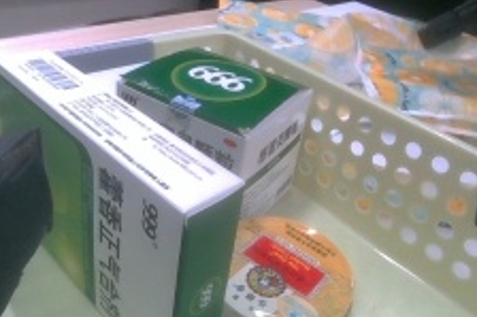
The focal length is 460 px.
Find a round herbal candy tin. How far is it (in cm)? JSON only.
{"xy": [288, 301], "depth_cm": 20.2}
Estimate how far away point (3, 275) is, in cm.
7.1
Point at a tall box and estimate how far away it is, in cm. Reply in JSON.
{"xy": [145, 196], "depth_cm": 15.6}
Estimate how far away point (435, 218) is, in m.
0.24
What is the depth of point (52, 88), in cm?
20.0
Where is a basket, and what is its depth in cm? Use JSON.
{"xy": [450, 311], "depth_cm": 23.6}
